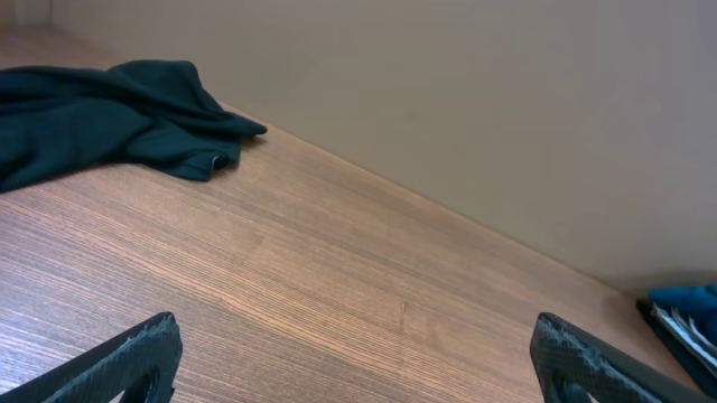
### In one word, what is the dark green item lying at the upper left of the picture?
Cloth

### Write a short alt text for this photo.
Dark green fabric on a wooden surface

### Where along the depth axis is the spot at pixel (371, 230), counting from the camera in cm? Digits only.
47.6

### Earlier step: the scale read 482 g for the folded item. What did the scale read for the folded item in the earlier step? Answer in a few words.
482 g

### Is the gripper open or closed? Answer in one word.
Open

